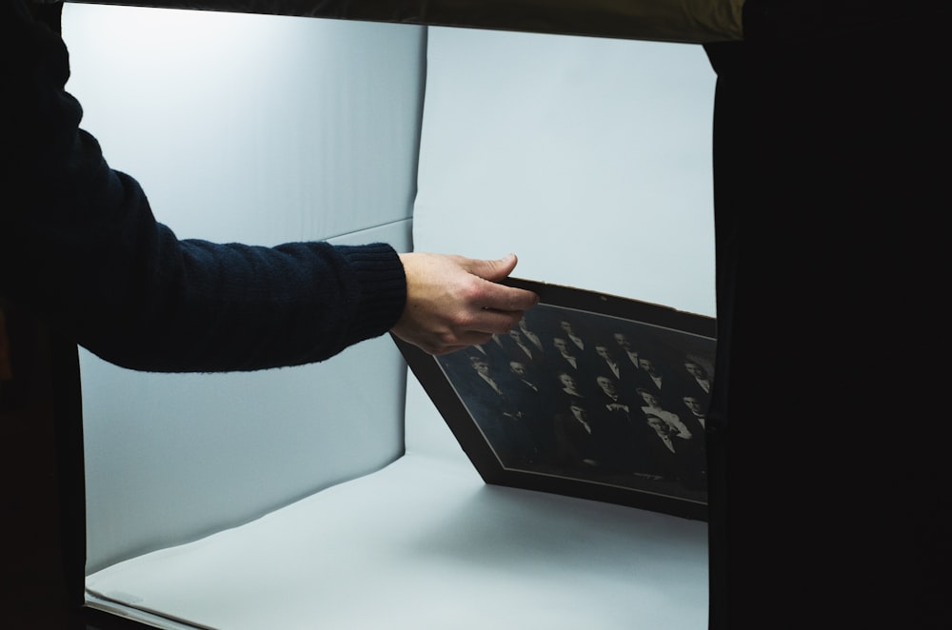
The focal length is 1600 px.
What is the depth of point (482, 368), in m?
1.76
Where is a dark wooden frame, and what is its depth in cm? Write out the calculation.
Position in the image: (560, 473)
Endpoints: (426, 390), (711, 376)
Size in pixels = √((711 − 426)² + (390 − 376)²) = 285 px
Physical size ≈ 32.3 cm
Distance = focal length × physical size / size in pixels = 1600 × 32.3 / 285 = 181.3 cm
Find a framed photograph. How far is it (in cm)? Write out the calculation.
Position in the image: (585, 399)
Endpoints: (414, 373), (703, 419)
Size in pixels = √((703 − 414)² + (419 − 373)²) = 293 px
Physical size ≈ 31.7 cm
Distance = focal length × physical size / size in pixels = 1600 × 31.7 / 293 = 173.1 cm
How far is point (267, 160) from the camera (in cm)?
183.7
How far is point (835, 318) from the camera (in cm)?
121.6
